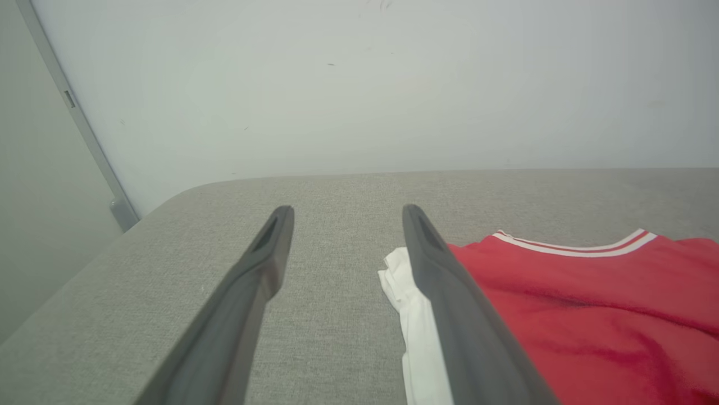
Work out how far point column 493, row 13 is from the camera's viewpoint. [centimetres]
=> 47.2 cm.
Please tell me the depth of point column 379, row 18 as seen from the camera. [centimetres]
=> 49.2 cm.
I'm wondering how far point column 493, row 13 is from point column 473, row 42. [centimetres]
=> 5.4 cm.
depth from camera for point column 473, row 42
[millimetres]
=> 497 mm.
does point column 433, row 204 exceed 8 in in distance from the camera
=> Yep.
